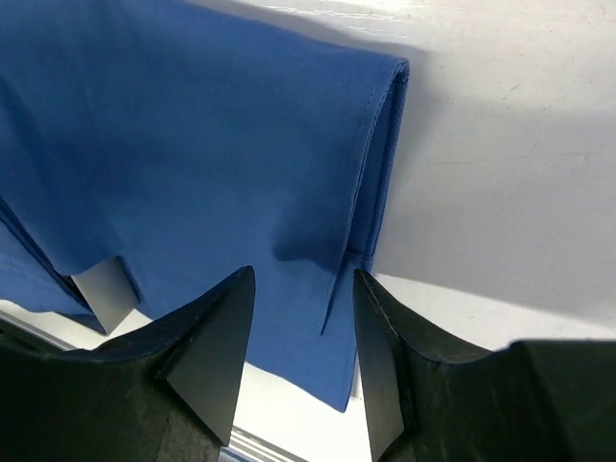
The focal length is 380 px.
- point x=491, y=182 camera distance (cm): 11.1
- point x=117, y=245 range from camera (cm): 21.2
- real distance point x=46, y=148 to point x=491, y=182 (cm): 18.0
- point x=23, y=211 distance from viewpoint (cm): 17.5
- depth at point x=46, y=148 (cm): 16.5
